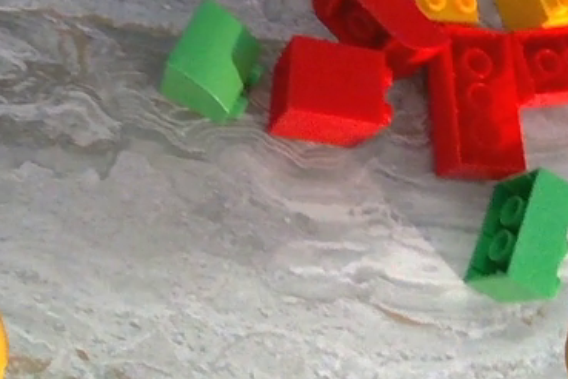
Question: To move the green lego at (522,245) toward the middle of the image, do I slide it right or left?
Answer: left

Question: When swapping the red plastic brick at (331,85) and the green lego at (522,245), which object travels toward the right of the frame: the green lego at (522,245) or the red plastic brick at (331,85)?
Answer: the red plastic brick

